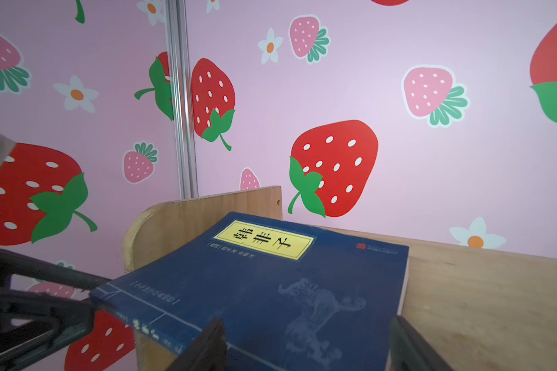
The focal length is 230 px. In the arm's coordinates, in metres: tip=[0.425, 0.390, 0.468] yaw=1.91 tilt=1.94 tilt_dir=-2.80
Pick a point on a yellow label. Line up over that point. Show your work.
Yellow label: pixel (274, 241)
Going straight down, the gripper lands at: (305, 362)
Gap right in the picture ~ -0.027 m
Gap up in the picture ~ 0.107 m
Picture right, in the arm's axes = (cos(yaw), sin(yaw)) = (cos(1.91), sin(1.91)) = (-0.333, 0.943)
Picture up, in the arm's axes = (-sin(yaw), cos(yaw)) = (-0.943, -0.333)
Move = gap right * picture right + gap up * picture up = -0.027 * (-0.333, 0.943) + 0.107 * (-0.943, -0.333) = (-0.092, -0.061) m
Target = tip + move = (0.425, 0.390) + (-0.092, -0.061) = (0.333, 0.329) m
Distance to move = sqrt((-0.092)**2 + (-0.061)**2) = 0.110 m
Already lined up (within 0.02 m)? 0.110 >= 0.02, so no
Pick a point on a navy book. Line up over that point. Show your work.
Navy book: pixel (303, 288)
Going straight down, the gripper lands at: (305, 362)
Gap right in the picture ~ -0.001 m
Gap up in the picture ~ 0.047 m
Picture right, in the arm's axes = (cos(yaw), sin(yaw)) = (cos(1.91), sin(1.91)) = (-0.333, 0.943)
Picture up, in the arm's axes = (-sin(yaw), cos(yaw)) = (-0.943, -0.333)
Move = gap right * picture right + gap up * picture up = -0.001 * (-0.333, 0.943) + 0.047 * (-0.943, -0.333) = (-0.044, -0.017) m
Target = tip + move = (0.425, 0.390) + (-0.044, -0.017) = (0.381, 0.373) m
Distance to move = sqrt((-0.044)**2 + (-0.017)**2) = 0.047 m
Already lined up (within 0.02 m)? 0.047 >= 0.02, so no
